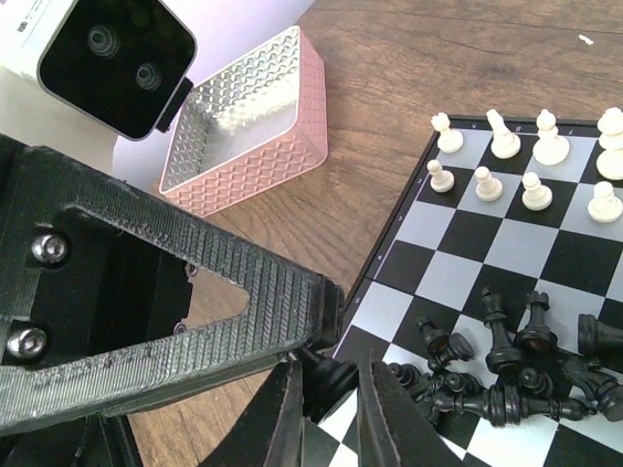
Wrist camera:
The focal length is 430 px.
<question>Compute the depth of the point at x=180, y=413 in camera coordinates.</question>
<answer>about 345 millimetres</answer>
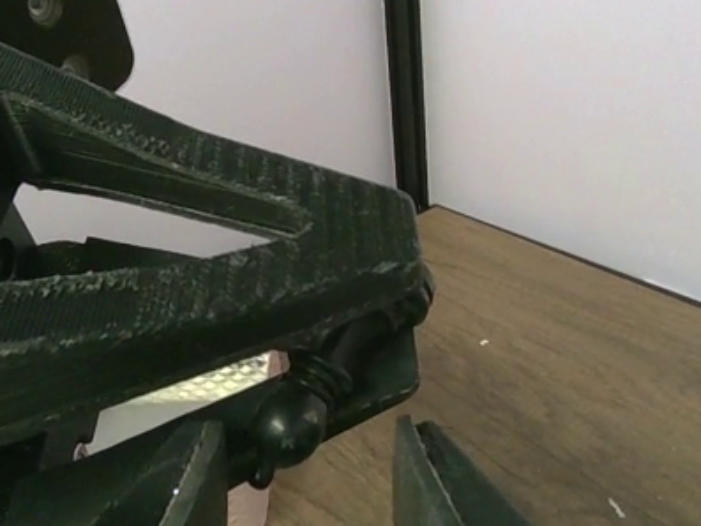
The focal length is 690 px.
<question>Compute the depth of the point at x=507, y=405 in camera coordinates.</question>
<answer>about 535 millimetres</answer>
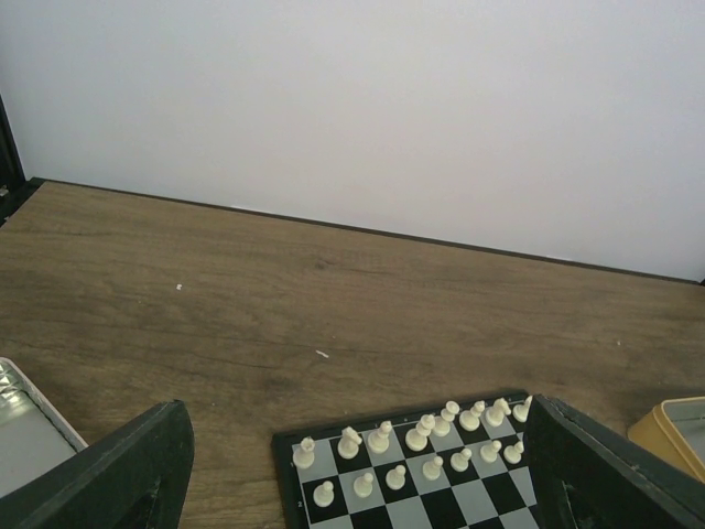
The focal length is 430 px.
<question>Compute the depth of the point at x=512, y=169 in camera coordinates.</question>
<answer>about 644 millimetres</answer>
